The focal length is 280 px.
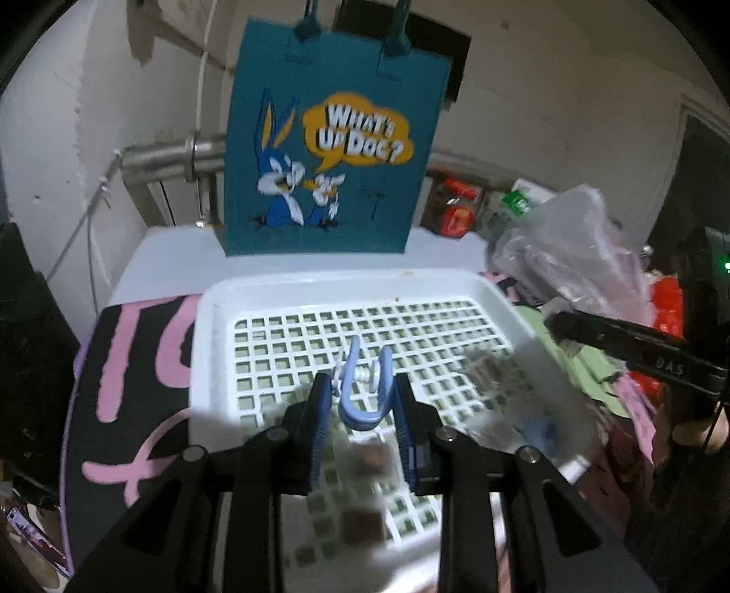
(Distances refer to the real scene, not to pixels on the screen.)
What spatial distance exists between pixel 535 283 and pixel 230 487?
45.8cm

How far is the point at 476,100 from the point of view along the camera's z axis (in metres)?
1.275

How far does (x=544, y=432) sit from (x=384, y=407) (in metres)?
0.152

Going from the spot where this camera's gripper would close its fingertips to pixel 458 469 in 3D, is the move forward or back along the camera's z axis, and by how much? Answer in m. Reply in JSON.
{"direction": "back", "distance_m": 0.068}

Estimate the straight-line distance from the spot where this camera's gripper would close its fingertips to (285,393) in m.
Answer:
0.086

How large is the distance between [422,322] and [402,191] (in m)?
0.191

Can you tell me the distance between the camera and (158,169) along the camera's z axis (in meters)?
0.284

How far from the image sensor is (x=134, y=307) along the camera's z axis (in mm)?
218

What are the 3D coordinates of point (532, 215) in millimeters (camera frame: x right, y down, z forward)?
(288, -155, 390)

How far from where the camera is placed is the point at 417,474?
67 mm

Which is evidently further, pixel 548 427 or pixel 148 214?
pixel 148 214

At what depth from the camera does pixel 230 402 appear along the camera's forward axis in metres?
0.174

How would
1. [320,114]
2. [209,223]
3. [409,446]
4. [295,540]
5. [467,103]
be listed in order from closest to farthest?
[409,446] < [295,540] < [320,114] < [209,223] < [467,103]

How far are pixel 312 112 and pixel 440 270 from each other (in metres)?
0.240

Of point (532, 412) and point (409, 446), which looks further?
point (532, 412)

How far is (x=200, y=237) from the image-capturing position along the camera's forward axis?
34.4 cm

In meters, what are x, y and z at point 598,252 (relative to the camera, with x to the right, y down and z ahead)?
(0.351, -0.083, 0.298)

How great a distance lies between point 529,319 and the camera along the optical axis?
34.0 centimetres

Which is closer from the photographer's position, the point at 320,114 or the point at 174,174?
the point at 320,114

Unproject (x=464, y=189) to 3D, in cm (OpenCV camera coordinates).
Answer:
(18.2, -21.1, 44.0)

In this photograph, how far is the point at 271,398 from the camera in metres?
0.185

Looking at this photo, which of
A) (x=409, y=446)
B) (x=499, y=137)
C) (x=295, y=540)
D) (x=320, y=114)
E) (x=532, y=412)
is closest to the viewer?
(x=409, y=446)

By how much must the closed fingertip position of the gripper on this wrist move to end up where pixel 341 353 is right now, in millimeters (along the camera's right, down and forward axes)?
(-17, 3, 98)

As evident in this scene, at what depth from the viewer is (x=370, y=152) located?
31.5 centimetres

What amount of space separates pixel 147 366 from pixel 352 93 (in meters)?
0.356

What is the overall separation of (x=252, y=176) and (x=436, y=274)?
0.242 meters

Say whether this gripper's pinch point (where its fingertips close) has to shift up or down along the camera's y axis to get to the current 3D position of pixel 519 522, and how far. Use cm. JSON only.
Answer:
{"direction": "down", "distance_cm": 1.9}
